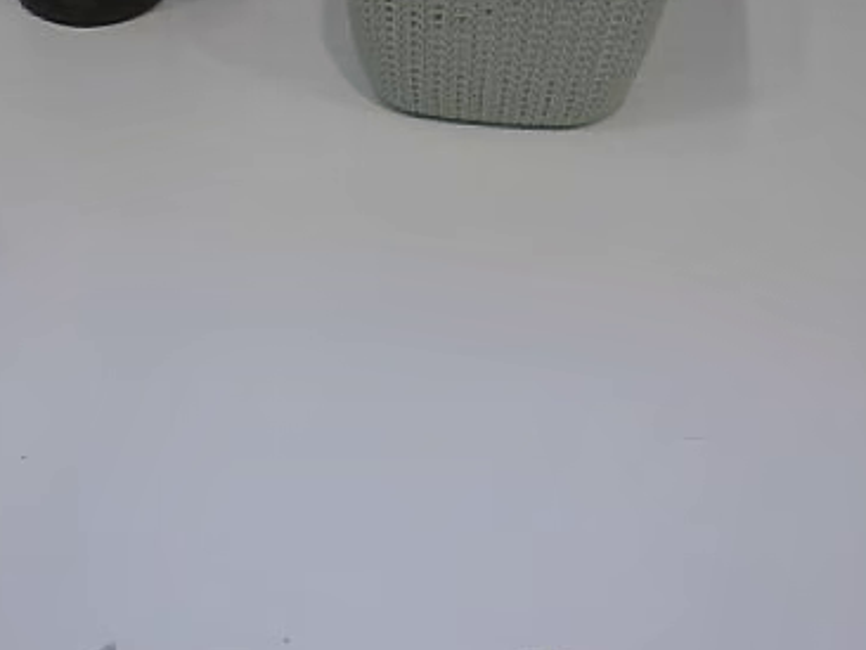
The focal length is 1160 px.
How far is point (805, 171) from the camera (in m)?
0.529
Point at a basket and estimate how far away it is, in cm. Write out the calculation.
Position in the image: (509, 34)
Endpoints: (351, 28), (656, 28)
Apparent size = 656 - 351 = 305 px
Real size ≈ 13.4 cm
Depth = focal length * real size / apparent size = 1160 * 13.4 / 305 = 51.0 cm
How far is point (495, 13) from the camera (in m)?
0.488
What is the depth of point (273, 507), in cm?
40.5
